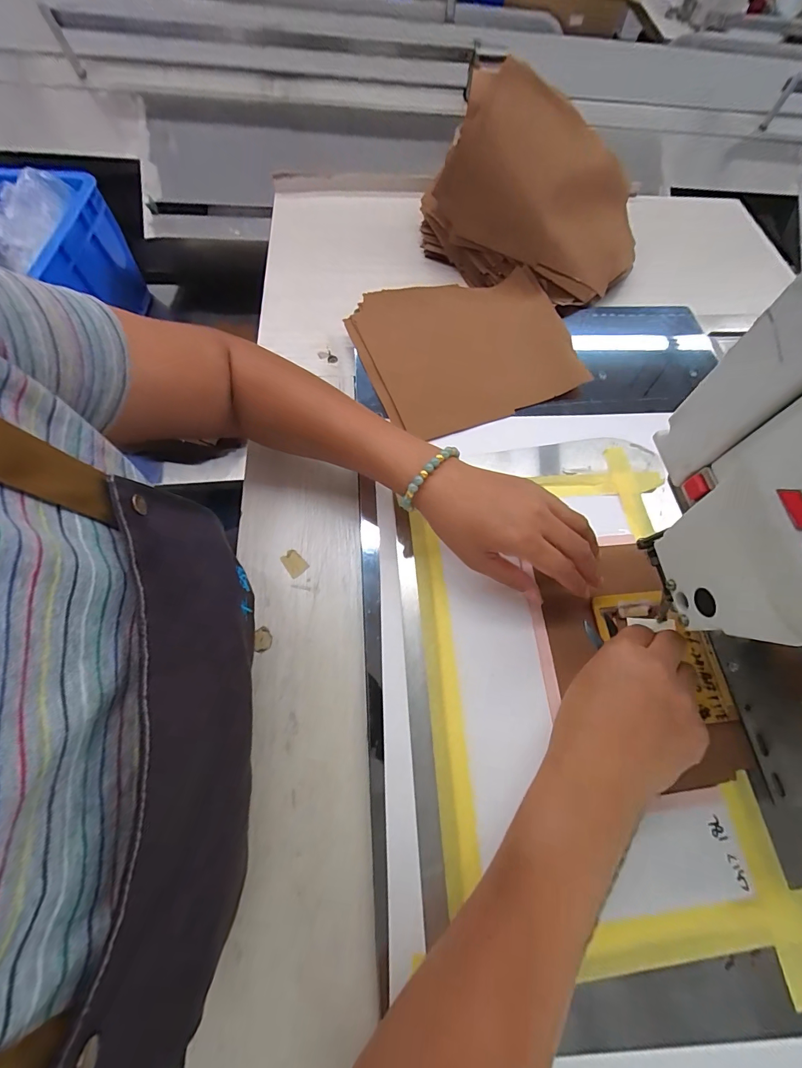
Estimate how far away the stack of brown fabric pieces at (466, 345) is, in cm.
47.6
